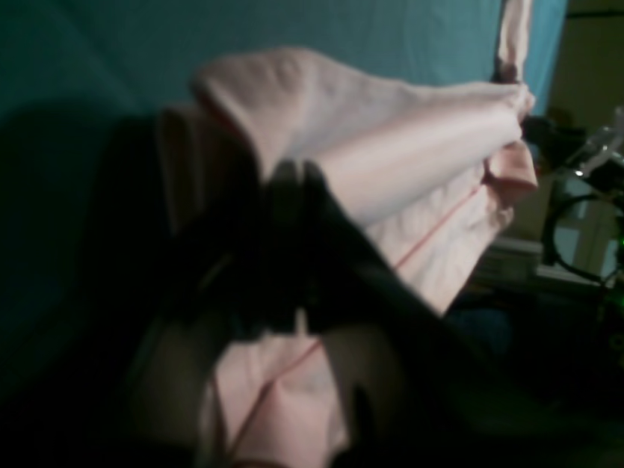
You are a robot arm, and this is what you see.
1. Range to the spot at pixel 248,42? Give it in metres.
The depth is 0.130 m.
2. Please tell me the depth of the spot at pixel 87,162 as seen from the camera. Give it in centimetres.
Close to 9.5 cm.
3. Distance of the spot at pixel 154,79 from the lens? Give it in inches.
It's about 4.1 in away.
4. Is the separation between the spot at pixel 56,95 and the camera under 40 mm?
no
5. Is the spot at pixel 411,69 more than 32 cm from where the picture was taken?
no
